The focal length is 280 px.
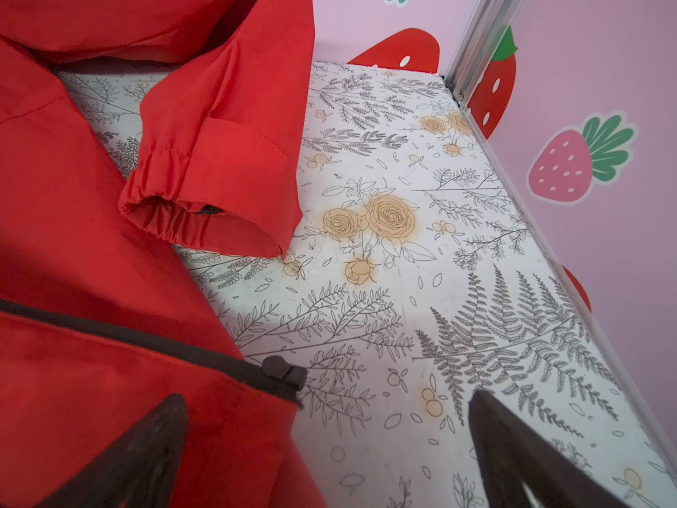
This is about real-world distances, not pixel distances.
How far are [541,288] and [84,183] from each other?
315 mm

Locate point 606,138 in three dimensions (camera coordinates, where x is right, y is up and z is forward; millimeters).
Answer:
(224, 90, 247)

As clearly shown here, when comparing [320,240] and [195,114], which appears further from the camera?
[320,240]

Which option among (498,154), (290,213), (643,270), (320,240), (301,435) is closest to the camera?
(301,435)

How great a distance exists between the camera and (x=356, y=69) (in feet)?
1.138

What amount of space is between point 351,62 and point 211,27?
7.87 inches

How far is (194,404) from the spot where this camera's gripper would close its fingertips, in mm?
52

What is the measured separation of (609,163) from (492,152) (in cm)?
13.8

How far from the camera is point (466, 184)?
0.263 metres

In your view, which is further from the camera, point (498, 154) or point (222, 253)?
point (498, 154)

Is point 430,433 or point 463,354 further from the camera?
point 463,354

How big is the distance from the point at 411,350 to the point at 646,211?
21.0 centimetres

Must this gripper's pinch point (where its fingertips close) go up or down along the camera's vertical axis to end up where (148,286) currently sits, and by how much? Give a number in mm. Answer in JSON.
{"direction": "up", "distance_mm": 33}

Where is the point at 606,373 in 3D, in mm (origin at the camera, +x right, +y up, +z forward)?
(168, -70, 188)

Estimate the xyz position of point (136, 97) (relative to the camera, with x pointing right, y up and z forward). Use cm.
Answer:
(-18.4, 13.3, 24.9)

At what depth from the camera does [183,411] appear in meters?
0.094

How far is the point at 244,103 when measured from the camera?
167mm

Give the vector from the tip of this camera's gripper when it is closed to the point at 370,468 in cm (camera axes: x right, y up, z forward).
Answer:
(1.9, -4.6, 4.2)

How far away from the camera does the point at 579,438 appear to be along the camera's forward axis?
16.4 centimetres

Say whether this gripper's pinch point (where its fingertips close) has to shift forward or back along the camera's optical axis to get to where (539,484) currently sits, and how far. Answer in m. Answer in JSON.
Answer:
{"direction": "back", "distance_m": 0.027}

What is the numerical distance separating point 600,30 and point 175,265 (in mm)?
380

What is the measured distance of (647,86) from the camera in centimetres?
22.1

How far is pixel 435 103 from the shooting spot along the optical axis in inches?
13.09

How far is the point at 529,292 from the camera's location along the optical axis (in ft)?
0.691

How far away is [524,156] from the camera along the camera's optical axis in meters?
0.326

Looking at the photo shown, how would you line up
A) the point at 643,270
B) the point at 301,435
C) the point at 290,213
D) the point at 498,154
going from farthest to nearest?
the point at 498,154 > the point at 643,270 > the point at 290,213 > the point at 301,435

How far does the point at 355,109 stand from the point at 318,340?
234mm
